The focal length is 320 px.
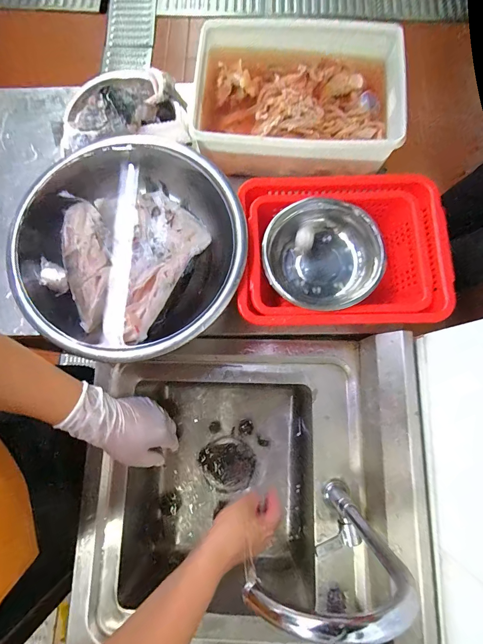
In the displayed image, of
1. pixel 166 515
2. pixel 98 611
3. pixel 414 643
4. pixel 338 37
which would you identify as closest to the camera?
pixel 414 643

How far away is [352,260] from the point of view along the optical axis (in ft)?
1.686

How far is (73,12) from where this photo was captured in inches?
72.52

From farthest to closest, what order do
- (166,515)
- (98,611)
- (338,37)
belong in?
(166,515), (338,37), (98,611)

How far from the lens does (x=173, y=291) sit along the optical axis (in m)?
0.465

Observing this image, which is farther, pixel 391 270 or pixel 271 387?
pixel 271 387

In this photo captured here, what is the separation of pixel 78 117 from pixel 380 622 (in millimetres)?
773

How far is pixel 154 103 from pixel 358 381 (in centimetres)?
61.2

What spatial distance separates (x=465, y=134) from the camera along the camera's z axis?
68.23 inches

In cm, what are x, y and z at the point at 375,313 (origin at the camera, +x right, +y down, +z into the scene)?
(19.3, -1.2, 45.6)

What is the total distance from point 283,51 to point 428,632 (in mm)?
900

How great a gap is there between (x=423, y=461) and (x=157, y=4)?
2440 millimetres

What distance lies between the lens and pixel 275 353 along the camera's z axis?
21.82 inches

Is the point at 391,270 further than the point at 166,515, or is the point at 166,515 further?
the point at 166,515

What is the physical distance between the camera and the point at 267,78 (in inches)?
22.59

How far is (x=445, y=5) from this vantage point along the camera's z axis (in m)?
1.723

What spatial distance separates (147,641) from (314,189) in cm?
60.5

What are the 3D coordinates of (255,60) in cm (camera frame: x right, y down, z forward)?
(2.5, -47.2, 57.1)

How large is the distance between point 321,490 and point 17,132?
0.898 m

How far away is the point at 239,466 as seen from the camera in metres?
0.667

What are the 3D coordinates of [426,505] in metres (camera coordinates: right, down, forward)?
(0.241, 0.240, 0.412)

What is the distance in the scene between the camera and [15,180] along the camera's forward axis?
0.633m

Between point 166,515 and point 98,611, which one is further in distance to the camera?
point 166,515
